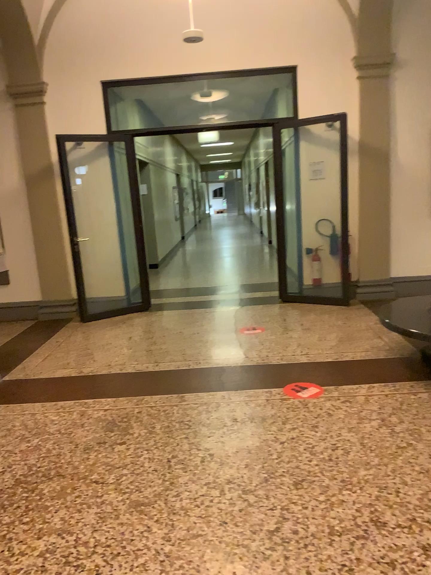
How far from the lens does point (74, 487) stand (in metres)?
2.52

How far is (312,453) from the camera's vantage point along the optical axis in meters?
2.70

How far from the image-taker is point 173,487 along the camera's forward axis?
2.47m

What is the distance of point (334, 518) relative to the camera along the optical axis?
216 centimetres

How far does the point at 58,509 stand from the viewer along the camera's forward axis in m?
2.35

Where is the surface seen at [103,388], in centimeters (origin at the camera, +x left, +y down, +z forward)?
(90, 86, 383)

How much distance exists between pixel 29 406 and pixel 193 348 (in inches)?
64.1

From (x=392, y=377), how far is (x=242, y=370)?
119 cm

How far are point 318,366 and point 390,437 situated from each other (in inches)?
48.0

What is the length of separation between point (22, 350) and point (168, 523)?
332 cm

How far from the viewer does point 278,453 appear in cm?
273

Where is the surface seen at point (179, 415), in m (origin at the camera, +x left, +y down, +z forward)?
(0.24, 0.93, 3.29)

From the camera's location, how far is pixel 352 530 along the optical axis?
6.82ft

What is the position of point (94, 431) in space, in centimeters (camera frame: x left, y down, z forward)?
(79, 99, 313)

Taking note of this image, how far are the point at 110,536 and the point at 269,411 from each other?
1435 millimetres

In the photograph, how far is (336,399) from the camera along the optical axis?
3.36 meters

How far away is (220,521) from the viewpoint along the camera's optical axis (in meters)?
2.19
